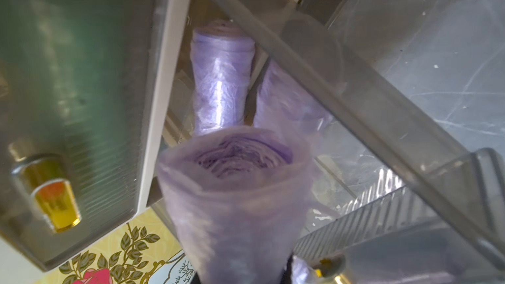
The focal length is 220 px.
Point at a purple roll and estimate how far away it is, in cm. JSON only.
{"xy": [223, 49], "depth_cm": 11.8}
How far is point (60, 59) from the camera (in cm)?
6.5
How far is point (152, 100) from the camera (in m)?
0.103
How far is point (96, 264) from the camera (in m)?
0.585
